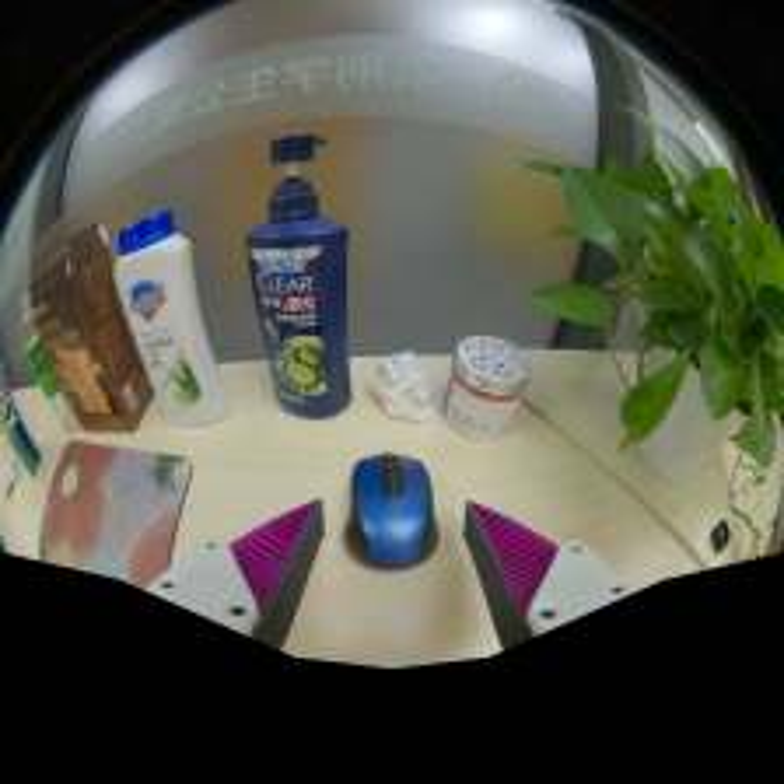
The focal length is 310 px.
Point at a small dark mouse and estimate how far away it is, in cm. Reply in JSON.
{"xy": [393, 523], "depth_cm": 17.0}
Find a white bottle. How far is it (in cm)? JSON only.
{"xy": [152, 271], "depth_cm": 15.7}
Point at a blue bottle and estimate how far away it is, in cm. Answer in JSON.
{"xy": [299, 260], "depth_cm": 18.0}
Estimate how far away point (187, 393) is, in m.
0.231
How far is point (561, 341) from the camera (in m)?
0.476
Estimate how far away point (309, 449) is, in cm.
25.2
